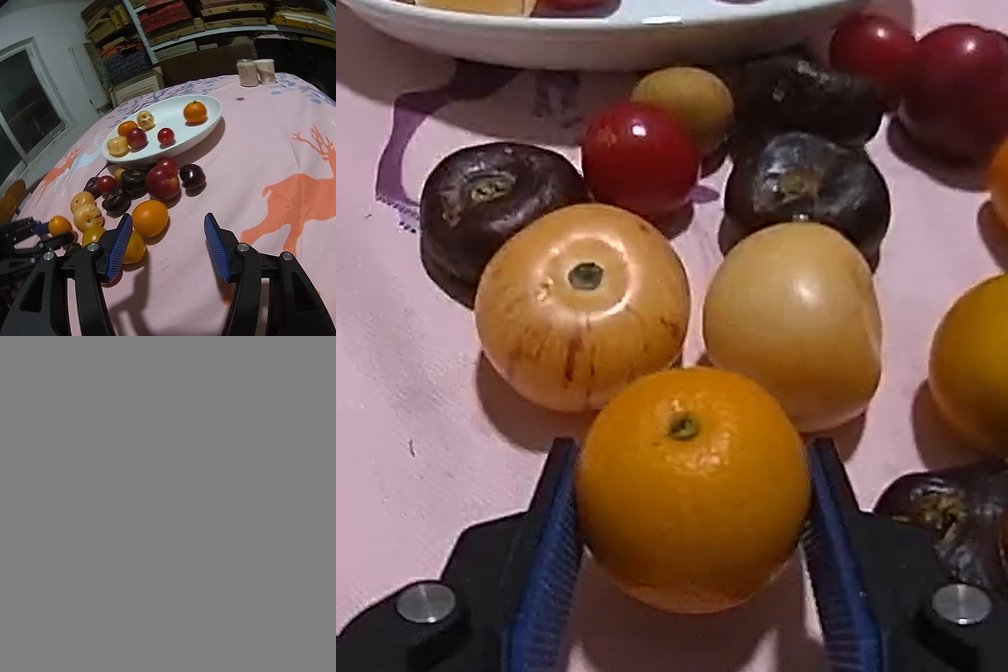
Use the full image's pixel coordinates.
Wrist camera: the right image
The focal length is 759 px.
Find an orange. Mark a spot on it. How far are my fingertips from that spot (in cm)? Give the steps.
Where the fingertips would meet: pixel (688, 473), depth ≈ 13.1 cm
Orange: pixel (693, 490), depth ≈ 9.7 cm
Ahead = object depth − fingertip depth = 9.7 − 13.1 = -3.4 cm
Right of the fingertips ≈ 0.1 cm
Down from the fingertips ≈ -0.6 cm
Straight-line distance = √(ahead² + right² + down²) = √((-3.4)² + 0.1² + (-0.6)²) = 3.5 cm
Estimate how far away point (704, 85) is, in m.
0.203
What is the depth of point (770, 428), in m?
0.105
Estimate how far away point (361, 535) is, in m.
0.128
